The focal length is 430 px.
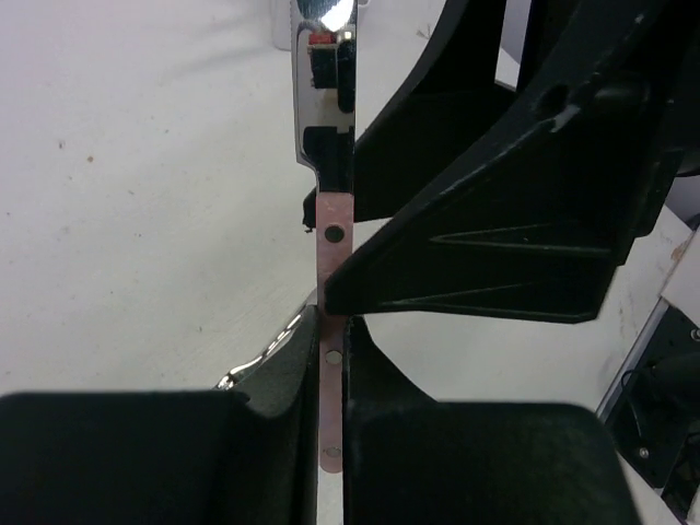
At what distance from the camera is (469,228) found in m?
0.120

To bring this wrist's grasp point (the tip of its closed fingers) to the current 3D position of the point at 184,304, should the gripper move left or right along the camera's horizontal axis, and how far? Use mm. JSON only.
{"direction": "left", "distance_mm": 133}

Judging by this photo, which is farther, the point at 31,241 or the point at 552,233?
the point at 31,241

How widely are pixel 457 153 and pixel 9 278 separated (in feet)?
1.122

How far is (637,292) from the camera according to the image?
1.641 feet

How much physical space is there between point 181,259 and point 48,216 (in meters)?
0.109

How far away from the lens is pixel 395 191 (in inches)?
6.68

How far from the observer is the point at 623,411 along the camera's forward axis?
0.423m

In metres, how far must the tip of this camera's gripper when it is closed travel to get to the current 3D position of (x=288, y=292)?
0.235

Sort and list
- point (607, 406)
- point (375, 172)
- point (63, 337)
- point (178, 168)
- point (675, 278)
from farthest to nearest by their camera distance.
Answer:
1. point (675, 278)
2. point (607, 406)
3. point (178, 168)
4. point (63, 337)
5. point (375, 172)

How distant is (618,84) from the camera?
0.095 meters

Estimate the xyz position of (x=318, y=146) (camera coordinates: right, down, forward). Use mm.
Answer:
(-11, -33, 117)

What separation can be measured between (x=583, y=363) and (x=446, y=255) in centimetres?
39.4

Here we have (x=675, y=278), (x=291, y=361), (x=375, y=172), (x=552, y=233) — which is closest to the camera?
(x=291, y=361)

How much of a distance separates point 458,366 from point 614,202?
308 millimetres

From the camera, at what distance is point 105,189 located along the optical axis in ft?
1.196

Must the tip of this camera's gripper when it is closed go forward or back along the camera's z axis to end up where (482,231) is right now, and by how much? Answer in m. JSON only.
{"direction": "back", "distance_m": 0.027}

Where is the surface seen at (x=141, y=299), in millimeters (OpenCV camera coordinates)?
(-173, 27, 340)

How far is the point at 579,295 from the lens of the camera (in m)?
0.125

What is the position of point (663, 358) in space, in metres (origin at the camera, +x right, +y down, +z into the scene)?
(0.330, 0.099, 0.454)

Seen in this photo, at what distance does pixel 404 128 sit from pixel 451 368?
287mm

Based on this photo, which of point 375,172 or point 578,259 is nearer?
point 578,259

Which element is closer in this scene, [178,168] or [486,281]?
[486,281]

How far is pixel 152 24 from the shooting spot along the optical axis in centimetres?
44.5

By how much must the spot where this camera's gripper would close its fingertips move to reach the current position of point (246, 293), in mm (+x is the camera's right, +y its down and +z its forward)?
(-87, -1, 218)

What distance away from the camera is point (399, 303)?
0.429 feet

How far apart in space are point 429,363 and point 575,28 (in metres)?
0.329
